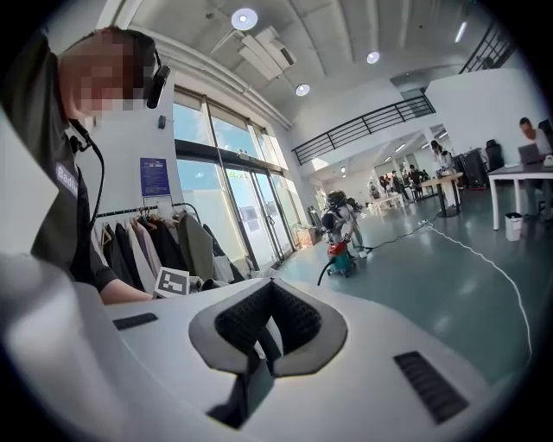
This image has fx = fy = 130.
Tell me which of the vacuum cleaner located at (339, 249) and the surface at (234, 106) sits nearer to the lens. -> The vacuum cleaner located at (339, 249).
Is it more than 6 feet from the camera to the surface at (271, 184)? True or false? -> True.
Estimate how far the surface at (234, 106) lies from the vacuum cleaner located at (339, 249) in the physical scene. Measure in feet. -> 14.6 feet.
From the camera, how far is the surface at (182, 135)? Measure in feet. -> 6.1 feet.
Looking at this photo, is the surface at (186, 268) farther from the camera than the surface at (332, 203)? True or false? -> False.
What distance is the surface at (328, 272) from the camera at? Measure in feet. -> 6.1 feet.
